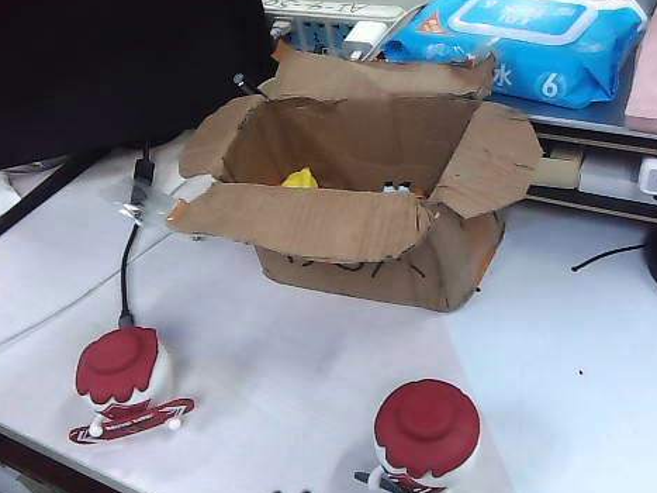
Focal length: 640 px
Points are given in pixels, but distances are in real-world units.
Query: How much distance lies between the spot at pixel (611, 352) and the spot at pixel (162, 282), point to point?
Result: 40.3 cm
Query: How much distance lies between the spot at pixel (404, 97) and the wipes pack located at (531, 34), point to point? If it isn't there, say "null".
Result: 11.8 cm
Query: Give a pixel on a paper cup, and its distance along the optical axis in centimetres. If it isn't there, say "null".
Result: null
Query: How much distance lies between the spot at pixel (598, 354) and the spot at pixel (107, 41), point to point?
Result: 54.3 cm
